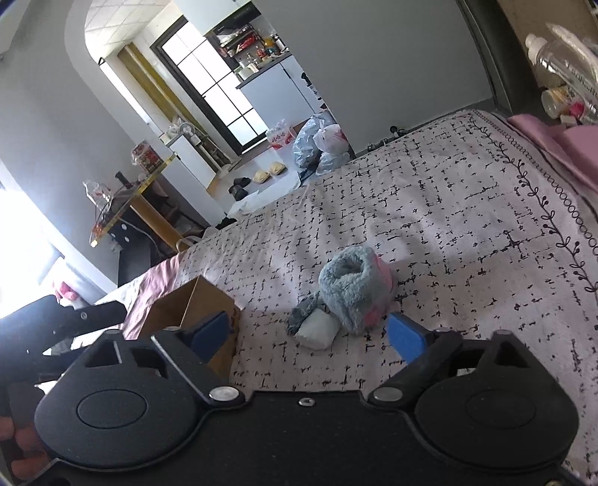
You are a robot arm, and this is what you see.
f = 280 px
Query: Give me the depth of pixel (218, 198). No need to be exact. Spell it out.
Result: Two hundred fifty-three centimetres.
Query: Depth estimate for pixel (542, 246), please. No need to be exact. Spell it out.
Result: Twenty-one centimetres.
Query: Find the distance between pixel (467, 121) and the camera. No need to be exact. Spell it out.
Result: Forty-two centimetres.
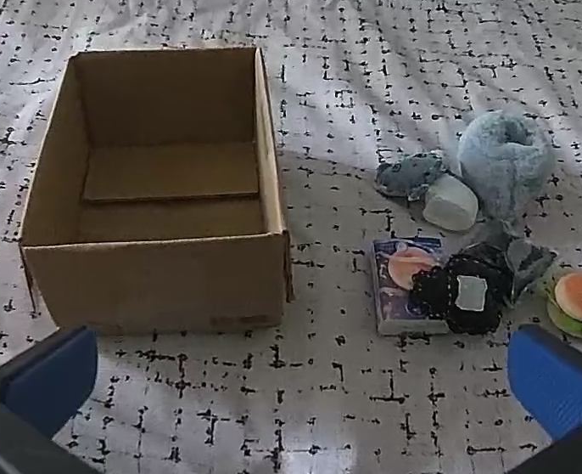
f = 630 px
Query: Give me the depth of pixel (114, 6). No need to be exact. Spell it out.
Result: Sixty-five centimetres.
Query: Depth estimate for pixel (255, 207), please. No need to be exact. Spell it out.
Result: Forty-eight centimetres.
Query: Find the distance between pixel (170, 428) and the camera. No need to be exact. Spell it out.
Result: Thirty-seven centimetres.
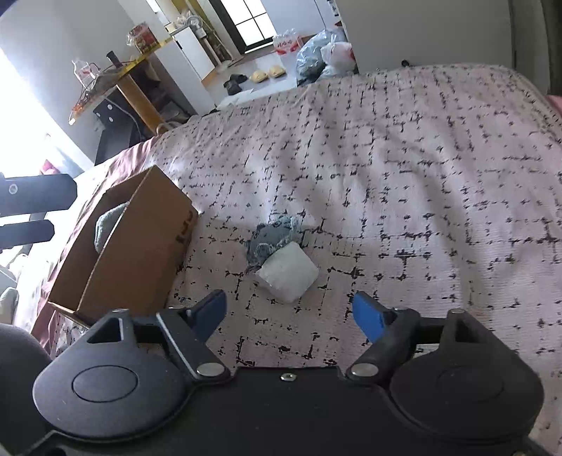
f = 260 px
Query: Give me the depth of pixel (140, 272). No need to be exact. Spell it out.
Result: Twenty-three centimetres.
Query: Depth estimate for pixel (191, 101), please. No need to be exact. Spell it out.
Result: One hundred fifty-five centimetres.
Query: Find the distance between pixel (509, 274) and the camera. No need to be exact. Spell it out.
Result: Fifteen centimetres.
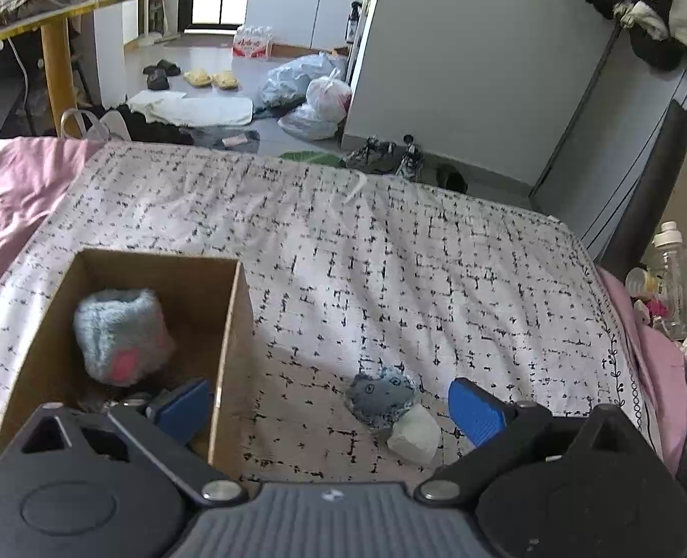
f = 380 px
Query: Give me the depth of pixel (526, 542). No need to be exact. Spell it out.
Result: Four centimetres.
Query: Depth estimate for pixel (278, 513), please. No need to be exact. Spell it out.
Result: Five centimetres.
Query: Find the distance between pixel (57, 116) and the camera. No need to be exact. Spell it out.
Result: Seventy centimetres.
